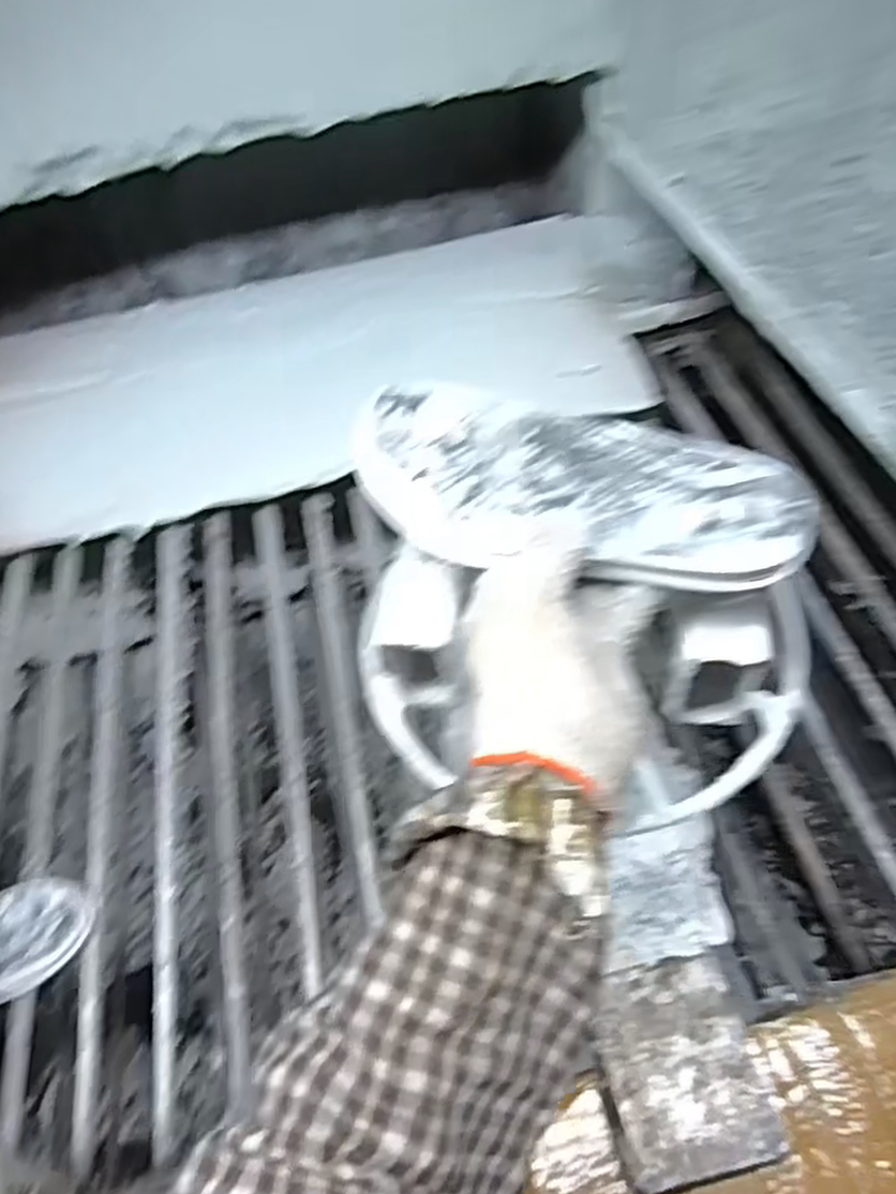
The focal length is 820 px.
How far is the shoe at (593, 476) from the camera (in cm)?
42.8
